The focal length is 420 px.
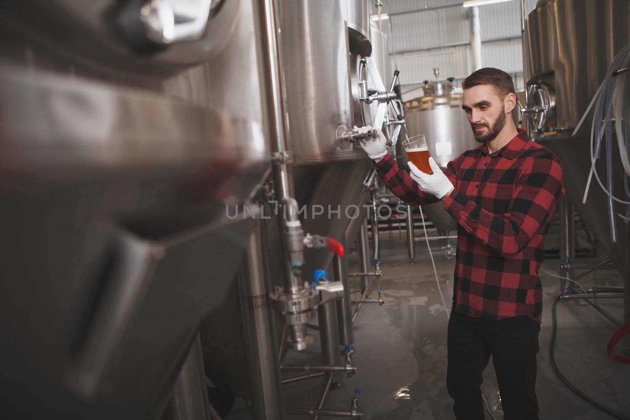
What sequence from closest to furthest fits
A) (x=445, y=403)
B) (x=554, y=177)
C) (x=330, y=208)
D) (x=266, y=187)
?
(x=266, y=187), (x=554, y=177), (x=330, y=208), (x=445, y=403)

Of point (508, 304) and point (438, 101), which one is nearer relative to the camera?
point (508, 304)

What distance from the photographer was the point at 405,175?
1.46 metres

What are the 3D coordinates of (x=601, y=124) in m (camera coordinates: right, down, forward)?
(1.14, -0.34, 1.67)

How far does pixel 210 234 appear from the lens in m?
0.41

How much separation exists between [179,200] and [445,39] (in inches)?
355

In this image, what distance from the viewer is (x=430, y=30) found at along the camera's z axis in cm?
830

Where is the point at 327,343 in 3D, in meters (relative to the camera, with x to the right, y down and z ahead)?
(0.06, 0.68, 2.13)

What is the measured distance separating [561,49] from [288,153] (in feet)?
5.98

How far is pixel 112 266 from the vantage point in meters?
0.32

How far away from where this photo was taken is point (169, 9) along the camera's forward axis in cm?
38

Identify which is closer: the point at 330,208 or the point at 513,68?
the point at 330,208

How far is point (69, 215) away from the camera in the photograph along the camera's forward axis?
272mm

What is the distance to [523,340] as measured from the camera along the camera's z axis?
4.05 ft

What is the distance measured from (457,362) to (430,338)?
4.08 ft

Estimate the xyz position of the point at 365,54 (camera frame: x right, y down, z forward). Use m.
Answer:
(0.19, -0.60, 1.61)

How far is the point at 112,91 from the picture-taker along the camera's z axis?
0.93 ft

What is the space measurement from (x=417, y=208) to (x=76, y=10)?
524 centimetres

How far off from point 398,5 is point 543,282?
6.55 meters

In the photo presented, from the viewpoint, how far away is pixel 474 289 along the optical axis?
1.31m

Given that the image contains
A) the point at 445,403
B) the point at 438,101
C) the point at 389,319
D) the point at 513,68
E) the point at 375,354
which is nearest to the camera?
the point at 445,403

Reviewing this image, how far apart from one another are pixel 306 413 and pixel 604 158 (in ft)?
5.62

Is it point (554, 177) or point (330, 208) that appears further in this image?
point (330, 208)
